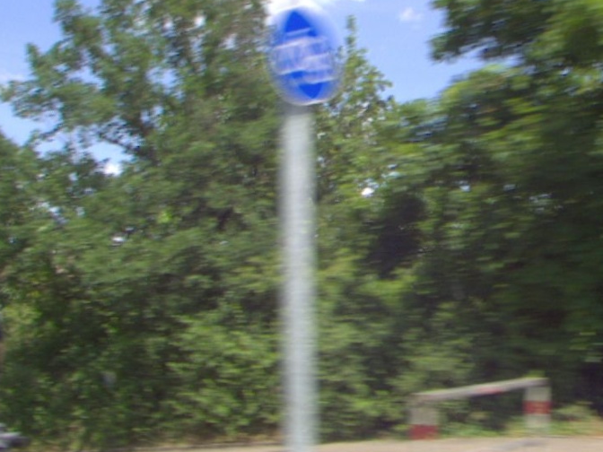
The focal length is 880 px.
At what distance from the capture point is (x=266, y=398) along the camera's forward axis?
534 inches

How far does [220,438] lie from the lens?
46.7 ft

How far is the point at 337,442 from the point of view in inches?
473

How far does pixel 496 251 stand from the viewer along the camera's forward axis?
36.6 feet

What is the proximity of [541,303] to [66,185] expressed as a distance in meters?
9.47

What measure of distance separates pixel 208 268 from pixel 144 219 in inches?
57.8

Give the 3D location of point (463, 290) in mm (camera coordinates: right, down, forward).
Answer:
(2157, 810, 11552)

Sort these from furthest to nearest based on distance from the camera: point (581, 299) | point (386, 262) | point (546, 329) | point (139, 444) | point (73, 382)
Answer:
point (73, 382) → point (139, 444) → point (386, 262) → point (546, 329) → point (581, 299)

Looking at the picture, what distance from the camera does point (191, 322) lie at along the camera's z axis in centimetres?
1448

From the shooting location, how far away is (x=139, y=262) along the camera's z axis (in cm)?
1440

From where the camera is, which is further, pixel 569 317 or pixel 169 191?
pixel 169 191

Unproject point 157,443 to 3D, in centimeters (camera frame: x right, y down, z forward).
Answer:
(-249, 364, 1528)

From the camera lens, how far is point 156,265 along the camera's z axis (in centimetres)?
1482

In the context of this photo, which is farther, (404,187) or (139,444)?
(139,444)

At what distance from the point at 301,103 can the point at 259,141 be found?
31.2ft

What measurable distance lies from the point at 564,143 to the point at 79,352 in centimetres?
1140

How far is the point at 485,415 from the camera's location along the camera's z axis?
428 inches

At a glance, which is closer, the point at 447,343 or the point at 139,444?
the point at 447,343

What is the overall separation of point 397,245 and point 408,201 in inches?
32.3

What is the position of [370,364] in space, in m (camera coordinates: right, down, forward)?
(0.95, 1.84, 12.05)

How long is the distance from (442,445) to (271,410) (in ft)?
13.0

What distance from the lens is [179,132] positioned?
58.4 feet

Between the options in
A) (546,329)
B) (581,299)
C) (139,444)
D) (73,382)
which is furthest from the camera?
(73,382)
